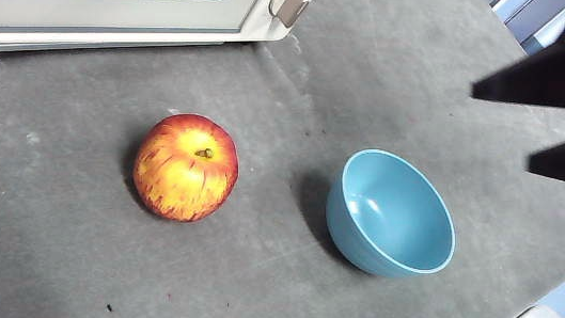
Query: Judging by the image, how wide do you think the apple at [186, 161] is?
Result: 6.9 cm
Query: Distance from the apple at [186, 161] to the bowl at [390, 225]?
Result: 24.0 cm
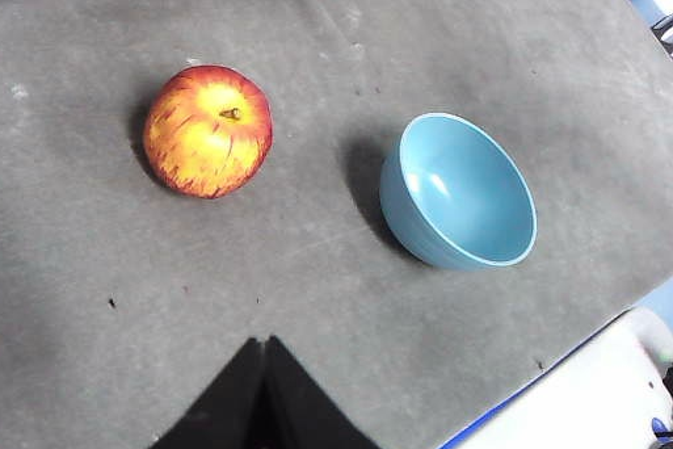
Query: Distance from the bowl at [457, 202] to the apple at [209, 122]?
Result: 24.0 cm
